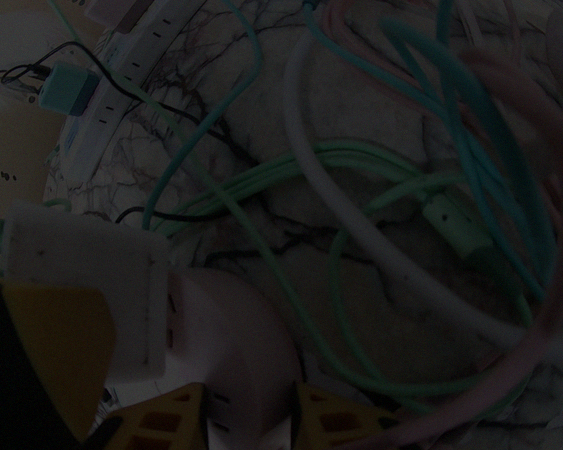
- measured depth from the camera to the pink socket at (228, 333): 88 mm
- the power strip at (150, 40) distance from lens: 178 mm
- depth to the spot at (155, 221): 165 mm
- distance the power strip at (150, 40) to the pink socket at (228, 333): 210 mm
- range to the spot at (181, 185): 156 mm
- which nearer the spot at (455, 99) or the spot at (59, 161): the spot at (455, 99)
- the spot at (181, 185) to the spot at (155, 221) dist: 28 mm
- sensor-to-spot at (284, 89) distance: 114 mm
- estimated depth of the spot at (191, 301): 98 mm
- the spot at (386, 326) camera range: 86 mm
